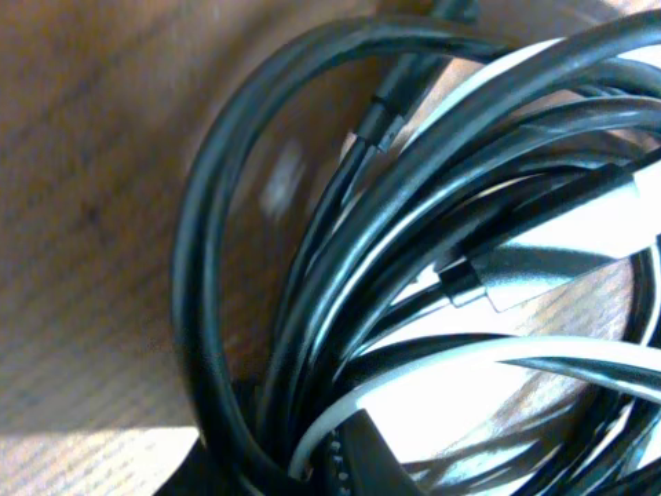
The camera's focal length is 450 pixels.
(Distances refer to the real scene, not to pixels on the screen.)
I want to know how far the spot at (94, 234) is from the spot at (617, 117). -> ~3.6 in.
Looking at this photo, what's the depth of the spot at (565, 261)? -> ~3.2 in.
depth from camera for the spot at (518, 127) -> ~3.1 in.
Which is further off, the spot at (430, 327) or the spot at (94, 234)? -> The spot at (430, 327).
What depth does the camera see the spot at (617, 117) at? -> ~3.2 in.
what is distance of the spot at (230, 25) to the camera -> ~2.6 in.
